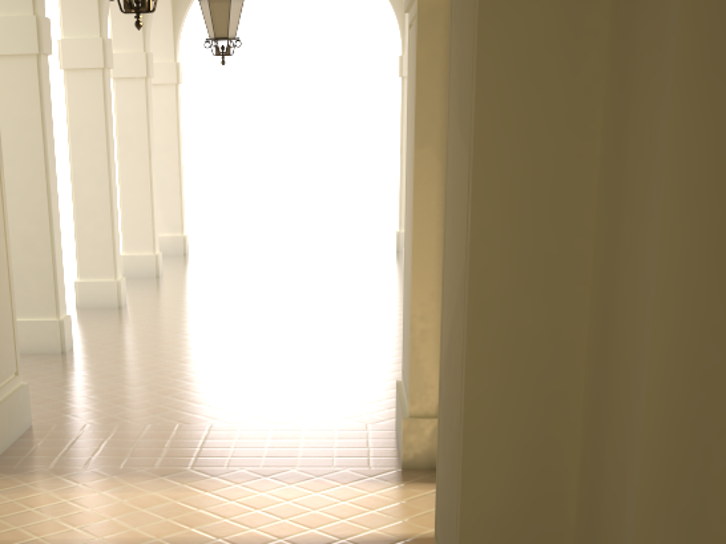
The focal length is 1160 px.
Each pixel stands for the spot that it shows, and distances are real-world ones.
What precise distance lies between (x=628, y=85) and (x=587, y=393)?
1209mm

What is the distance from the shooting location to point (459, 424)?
5096 millimetres

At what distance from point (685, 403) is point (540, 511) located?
125 centimetres

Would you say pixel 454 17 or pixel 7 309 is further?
pixel 7 309

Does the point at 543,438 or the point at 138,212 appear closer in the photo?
the point at 543,438

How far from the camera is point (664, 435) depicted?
3.92 metres

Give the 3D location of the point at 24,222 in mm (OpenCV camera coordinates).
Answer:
(-4182, -629, 14498)

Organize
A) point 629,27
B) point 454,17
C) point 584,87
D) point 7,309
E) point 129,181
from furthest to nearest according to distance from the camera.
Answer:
point 129,181 > point 7,309 > point 454,17 > point 584,87 > point 629,27

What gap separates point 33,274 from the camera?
47.8 ft

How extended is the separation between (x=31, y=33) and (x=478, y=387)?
10.8 metres

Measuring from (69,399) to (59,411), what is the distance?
542 mm

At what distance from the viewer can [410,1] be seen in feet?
31.5

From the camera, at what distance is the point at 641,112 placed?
164 inches

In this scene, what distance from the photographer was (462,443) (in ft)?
16.3

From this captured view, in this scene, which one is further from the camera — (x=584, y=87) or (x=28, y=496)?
(x=28, y=496)

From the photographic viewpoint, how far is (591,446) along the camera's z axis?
472cm

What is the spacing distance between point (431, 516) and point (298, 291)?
39.1ft

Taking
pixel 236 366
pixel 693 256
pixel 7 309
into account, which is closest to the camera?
pixel 693 256

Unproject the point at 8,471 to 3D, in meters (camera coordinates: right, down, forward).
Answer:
(-2.95, 1.62, 9.40)

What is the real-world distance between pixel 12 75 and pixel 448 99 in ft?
31.3

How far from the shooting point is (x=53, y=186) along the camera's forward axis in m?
14.6

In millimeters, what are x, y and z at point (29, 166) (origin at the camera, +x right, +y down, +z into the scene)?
(-4062, -1286, 14423)

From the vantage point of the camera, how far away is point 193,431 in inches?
422
